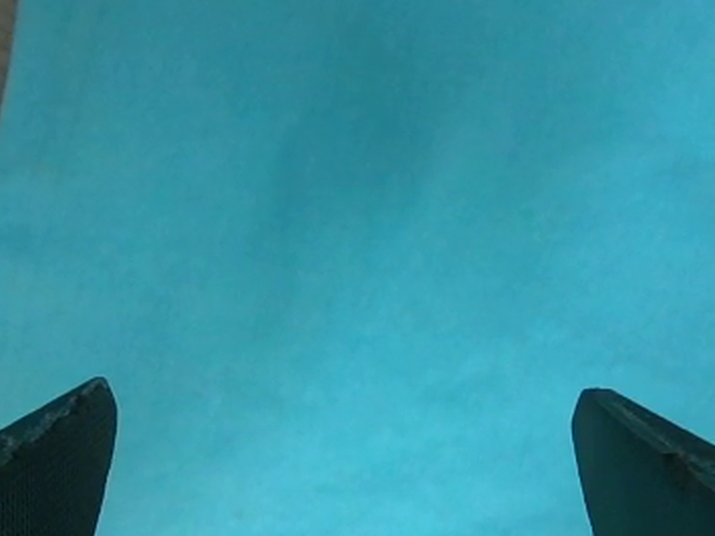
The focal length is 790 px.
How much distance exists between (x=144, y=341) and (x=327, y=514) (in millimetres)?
81

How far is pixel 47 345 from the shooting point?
221 mm

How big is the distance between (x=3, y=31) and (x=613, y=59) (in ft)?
0.49

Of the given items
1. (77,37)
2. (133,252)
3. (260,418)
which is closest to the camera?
(77,37)

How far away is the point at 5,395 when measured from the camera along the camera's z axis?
0.23 meters

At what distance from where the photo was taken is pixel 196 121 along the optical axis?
20.0 cm

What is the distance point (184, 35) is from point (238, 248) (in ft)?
0.18

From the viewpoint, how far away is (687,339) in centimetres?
23.0

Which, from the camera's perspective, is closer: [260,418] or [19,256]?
[19,256]

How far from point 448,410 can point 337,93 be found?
0.323 feet

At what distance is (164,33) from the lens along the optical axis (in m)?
0.19

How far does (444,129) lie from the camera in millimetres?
204

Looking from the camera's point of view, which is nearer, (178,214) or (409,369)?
(178,214)

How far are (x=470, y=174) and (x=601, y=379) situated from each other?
0.251 feet

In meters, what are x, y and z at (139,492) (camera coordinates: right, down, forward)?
(-0.067, 0.069, 0.241)

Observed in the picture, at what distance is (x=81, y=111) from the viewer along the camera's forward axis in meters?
0.20

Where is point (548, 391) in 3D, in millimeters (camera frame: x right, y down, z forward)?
(57, 37, 235)

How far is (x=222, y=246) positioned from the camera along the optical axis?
213 millimetres

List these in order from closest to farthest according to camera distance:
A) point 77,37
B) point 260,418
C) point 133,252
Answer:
point 77,37 < point 133,252 < point 260,418

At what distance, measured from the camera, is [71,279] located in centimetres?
21.4

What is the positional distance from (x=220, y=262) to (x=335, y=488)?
0.08m

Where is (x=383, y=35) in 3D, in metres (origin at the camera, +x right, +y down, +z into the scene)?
(0.006, -0.056, 0.195)
